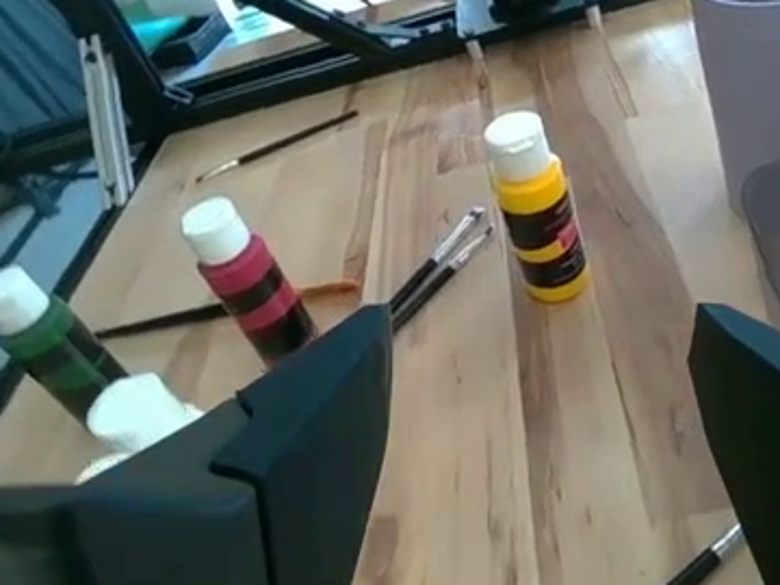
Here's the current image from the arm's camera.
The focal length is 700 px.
If a push sent the green bottle at x=46, y=339 sliding away from the pale purple cup, which direction would it head from the camera's viewpoint, left or right? left
From the camera's view, which way should the green bottle at x=46, y=339 not be slid if it is meant to get closer to the pale purple cup sideways: right or left? left
